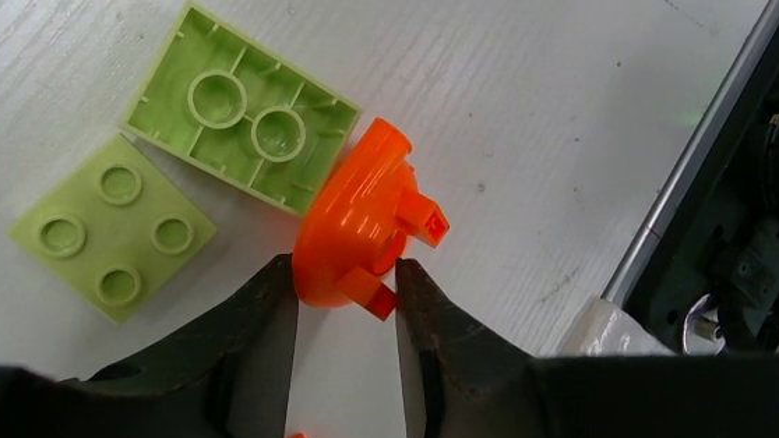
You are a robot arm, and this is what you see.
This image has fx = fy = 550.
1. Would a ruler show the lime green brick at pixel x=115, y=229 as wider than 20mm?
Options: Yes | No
Yes
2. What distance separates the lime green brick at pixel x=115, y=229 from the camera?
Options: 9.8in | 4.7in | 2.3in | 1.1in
4.7in
